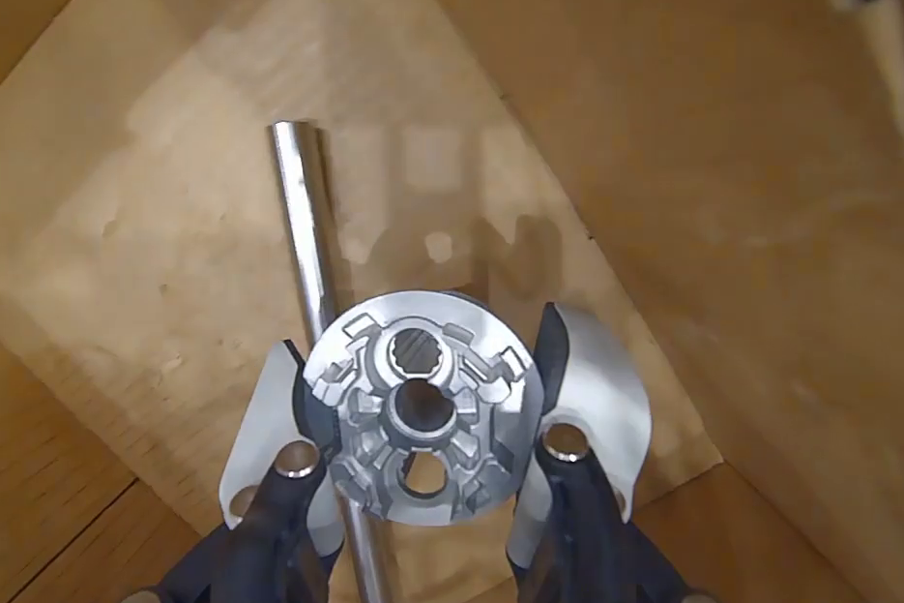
I need the width of the round machined metal disc. Use mm.
=> ~47mm
How distant is the round machined metal disc near (420, 416) from the thin steel rod near (308, 226)? Use mm.
=> ~87mm
Give me the range from the camera to the round machined metal disc. Use mm.
=> ~104mm
